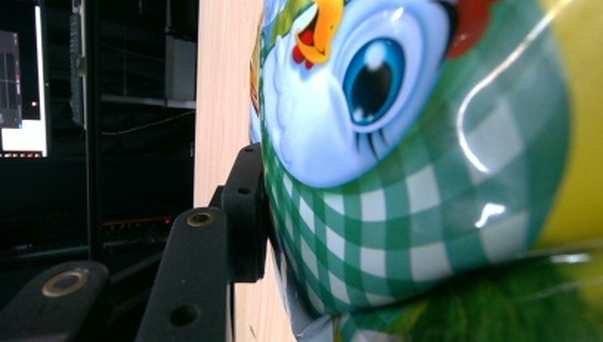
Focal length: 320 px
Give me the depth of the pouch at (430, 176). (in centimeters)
Estimated at 5.3 centimeters.
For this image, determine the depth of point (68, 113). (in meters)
Maybe 1.512 meters.
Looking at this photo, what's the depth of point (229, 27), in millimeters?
Roughly 388 millimeters.
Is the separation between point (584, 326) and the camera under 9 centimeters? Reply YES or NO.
YES.
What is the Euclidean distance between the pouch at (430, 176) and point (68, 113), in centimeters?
Somewhere around 186.7 centimeters.
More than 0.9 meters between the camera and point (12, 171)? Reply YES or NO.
YES.
